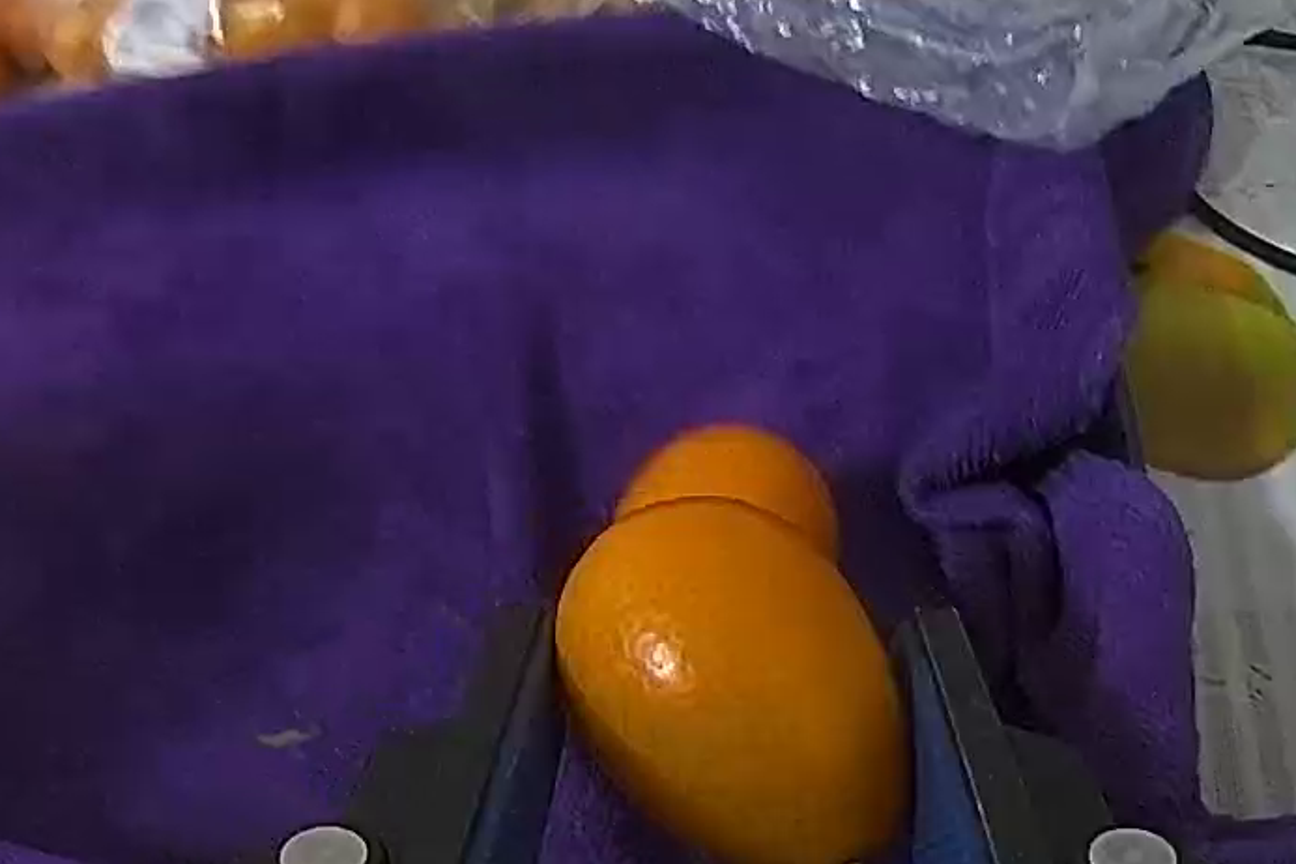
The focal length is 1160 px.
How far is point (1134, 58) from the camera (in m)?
0.196
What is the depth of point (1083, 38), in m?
0.205
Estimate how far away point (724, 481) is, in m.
0.152
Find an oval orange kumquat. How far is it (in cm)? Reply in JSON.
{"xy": [735, 683], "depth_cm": 10.2}
